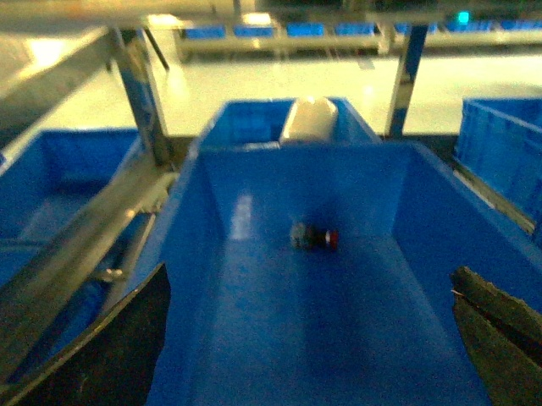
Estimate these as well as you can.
The camera is separated from the red button at (x=314, y=238) by 57 centimetres.
The distance from the camera to the spot at pixel (x=48, y=389) comes out to 6 centimetres.
A straight line from the red button at (x=314, y=238) to the spot at pixel (x=247, y=122) would be 49 centimetres long.
Looking through the camera, the spot at pixel (x=123, y=348) is about 8 centimetres away.
